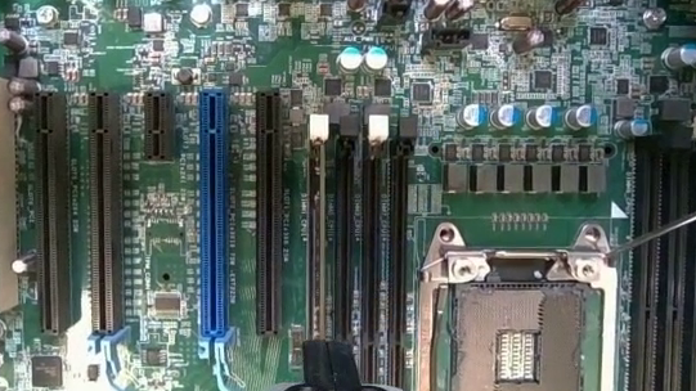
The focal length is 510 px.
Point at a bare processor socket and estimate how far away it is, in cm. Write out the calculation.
Position in the image: (516, 337)
Edge pixels: (419, 329), (616, 335)
Apparent size = √((616 − 419)² + (335 − 329)²) = 197 px
Physical size ≈ 7.7 cm
Distance from the camera = focal length × physical size ÷ apparent size = 510 × 7.7 ÷ 197 = 19.9 cm
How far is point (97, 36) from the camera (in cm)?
19.1
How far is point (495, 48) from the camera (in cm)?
19.0
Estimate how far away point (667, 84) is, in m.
0.190
